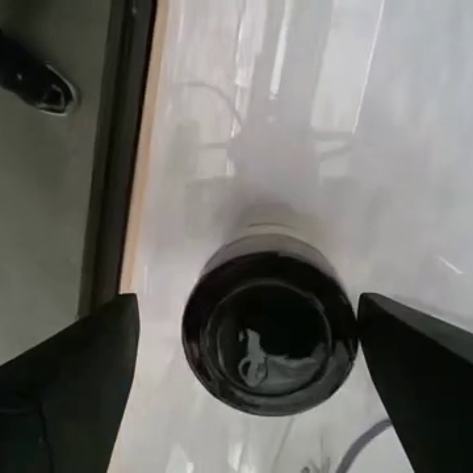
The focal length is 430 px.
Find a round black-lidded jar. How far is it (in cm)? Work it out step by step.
Position in the image: (267, 322)
Endpoints: (191, 365), (341, 289)
Span in the image = √((341 - 191)² + (365 - 289)²) = 168 px
Real span ≈ 4.3 cm
Distance from the camera = focal length × real span / span in the image = 430 × 4.3 / 168 = 11.0 cm
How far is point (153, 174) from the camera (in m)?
0.214
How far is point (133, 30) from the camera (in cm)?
20.2
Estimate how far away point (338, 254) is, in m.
0.207
